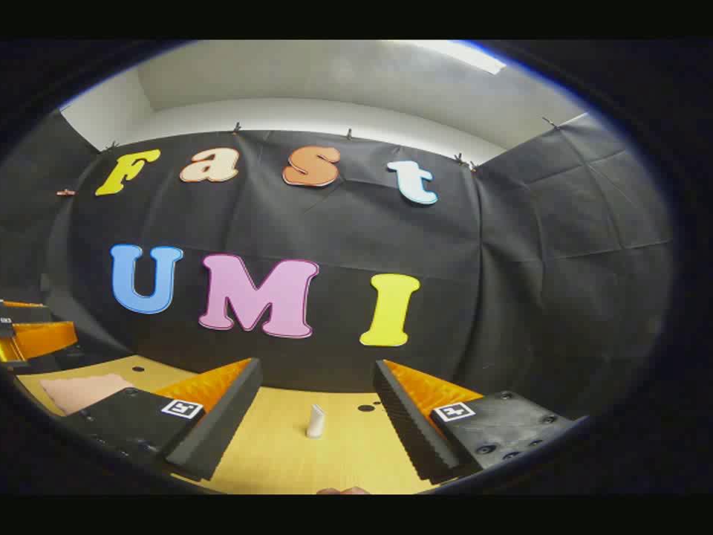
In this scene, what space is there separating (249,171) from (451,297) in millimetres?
900

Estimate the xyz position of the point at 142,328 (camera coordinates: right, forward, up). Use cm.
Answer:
(-80.3, 51.2, -25.0)

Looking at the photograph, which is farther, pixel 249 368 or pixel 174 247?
pixel 174 247

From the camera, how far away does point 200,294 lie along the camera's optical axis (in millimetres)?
595

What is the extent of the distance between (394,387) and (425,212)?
2.567ft

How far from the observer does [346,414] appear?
0.57 m

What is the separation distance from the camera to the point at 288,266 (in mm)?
661

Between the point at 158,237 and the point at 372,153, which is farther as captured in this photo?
the point at 372,153

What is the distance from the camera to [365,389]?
71.6 cm

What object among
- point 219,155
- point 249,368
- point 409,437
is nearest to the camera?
point 409,437

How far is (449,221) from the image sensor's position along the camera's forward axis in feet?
2.63

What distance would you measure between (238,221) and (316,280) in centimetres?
34.0

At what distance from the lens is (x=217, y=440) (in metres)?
0.05

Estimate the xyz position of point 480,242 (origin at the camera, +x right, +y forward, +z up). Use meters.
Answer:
(0.534, 0.825, 0.129)

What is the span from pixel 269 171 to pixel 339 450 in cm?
101.7

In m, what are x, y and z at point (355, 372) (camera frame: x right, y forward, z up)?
(0.009, 0.695, -0.405)

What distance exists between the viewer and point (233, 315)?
0.62m

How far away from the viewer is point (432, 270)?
2.510 feet

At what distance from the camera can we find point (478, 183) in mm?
859

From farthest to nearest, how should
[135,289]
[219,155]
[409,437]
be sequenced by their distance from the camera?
1. [219,155]
2. [135,289]
3. [409,437]

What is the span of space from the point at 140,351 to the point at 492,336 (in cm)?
143.4

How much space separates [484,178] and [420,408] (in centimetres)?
112.6
